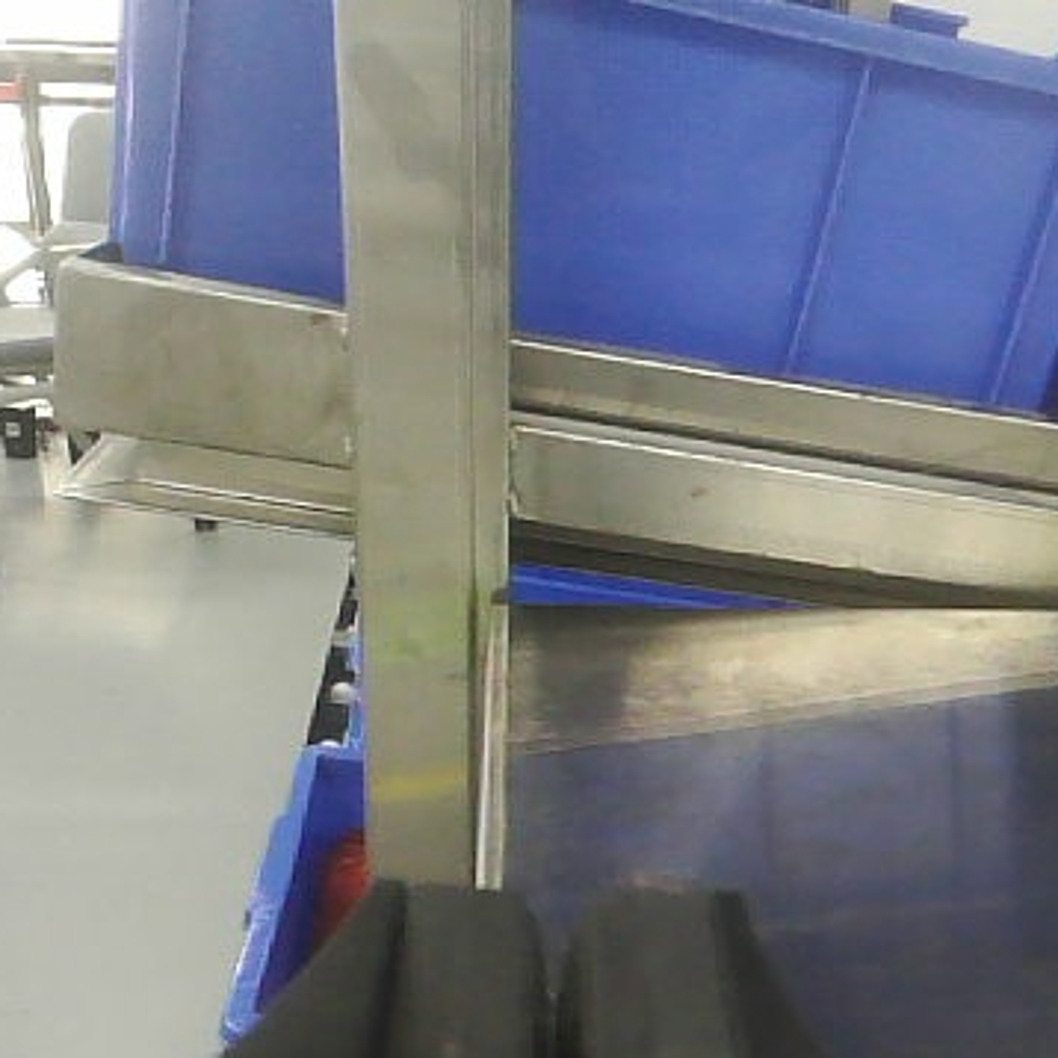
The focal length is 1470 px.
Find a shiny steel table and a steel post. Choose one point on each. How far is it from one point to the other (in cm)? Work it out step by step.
Shiny steel table: pixel (1026, 976), depth ≈ 36.0 cm
Steel post: pixel (427, 444), depth ≈ 58.6 cm
Offset across the image ≈ 22.7 cm
Depth offset = 58.6 − 36.0 = 22.6 cm
Distance = √(offset across the image² + depth offset²) = √(22.7² + 22.6²) = 32.0 cm
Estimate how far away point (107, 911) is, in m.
1.745
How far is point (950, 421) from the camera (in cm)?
64.0
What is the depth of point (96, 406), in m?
0.631
